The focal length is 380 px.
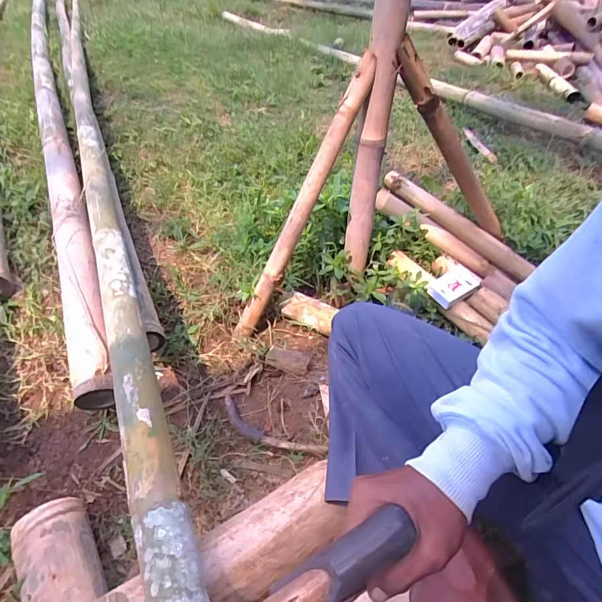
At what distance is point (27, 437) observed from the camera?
655 millimetres

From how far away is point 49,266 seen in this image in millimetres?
909

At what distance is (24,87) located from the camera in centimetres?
164.2

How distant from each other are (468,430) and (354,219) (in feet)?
1.922

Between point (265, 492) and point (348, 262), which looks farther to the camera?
point (348, 262)

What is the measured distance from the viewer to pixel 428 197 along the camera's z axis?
102.9 cm

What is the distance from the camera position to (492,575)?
1.398 feet

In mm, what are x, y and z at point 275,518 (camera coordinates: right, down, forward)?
(-31, 269, 470)

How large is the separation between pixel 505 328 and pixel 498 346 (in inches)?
0.79

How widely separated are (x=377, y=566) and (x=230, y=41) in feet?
8.048

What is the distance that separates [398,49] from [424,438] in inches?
23.26

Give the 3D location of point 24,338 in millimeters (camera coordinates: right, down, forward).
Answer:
(-566, 78, 777)

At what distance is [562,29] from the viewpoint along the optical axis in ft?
6.142

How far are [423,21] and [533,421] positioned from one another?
2.604 metres

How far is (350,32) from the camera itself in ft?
6.682

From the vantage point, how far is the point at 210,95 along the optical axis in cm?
153.3

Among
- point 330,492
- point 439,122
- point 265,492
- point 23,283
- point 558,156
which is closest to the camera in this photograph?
point 330,492

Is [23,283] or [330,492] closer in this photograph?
[330,492]

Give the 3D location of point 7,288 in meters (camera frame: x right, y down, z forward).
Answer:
(-0.641, -0.027, 0.828)

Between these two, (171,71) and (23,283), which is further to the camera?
(171,71)

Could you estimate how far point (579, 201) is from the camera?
111.9 cm

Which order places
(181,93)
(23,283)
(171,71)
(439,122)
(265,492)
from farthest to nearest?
(171,71) > (181,93) > (23,283) > (439,122) > (265,492)

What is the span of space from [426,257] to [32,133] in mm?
1449
